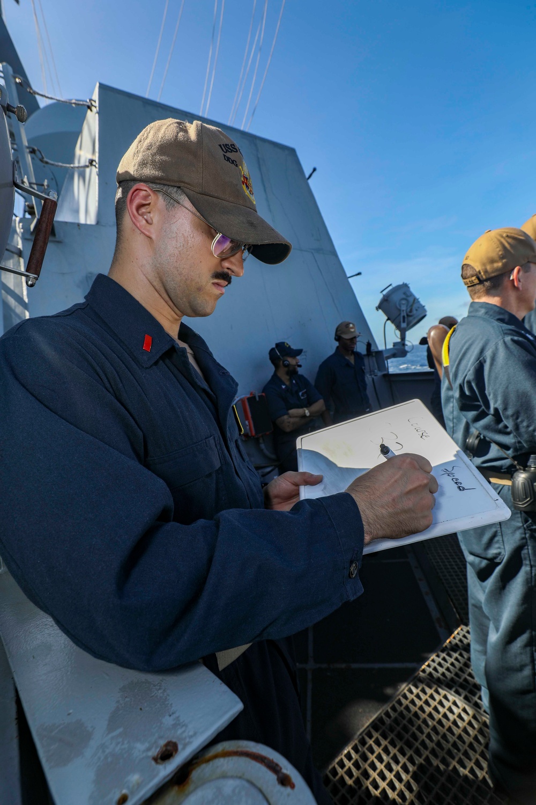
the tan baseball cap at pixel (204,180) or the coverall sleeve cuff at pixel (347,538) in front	The coverall sleeve cuff
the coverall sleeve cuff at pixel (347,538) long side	0.122 m
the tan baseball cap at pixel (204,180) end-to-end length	0.293 m
